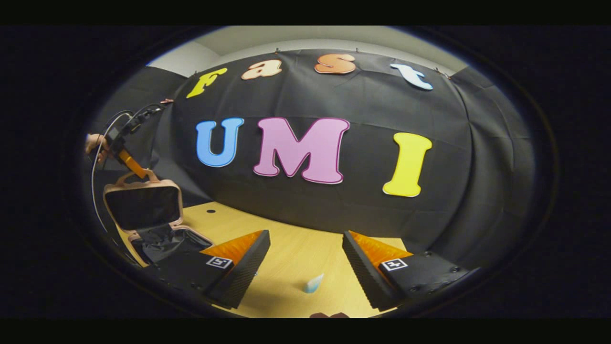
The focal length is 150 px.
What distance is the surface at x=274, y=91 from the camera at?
52.3cm
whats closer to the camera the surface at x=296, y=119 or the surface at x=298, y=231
The surface at x=296, y=119
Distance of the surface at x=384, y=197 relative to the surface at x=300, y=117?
49.1cm
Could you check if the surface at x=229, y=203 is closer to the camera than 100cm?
Yep
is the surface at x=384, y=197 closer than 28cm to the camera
Nope
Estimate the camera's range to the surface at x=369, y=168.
49.9cm
